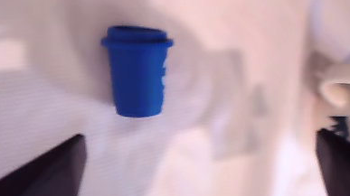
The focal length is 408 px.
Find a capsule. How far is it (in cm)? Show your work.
Position in the image: (137, 70)
Edge pixels: (109, 67), (165, 76)
Size in the image = √((165 - 109)² + (76 - 67)²) = 57 px
True size ≈ 2.9 cm
Depth = focal length × true size / size in the image = 408 × 2.9 / 57 = 20.8 cm
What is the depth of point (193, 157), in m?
0.237
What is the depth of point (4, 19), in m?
0.195
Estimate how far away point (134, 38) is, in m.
0.204
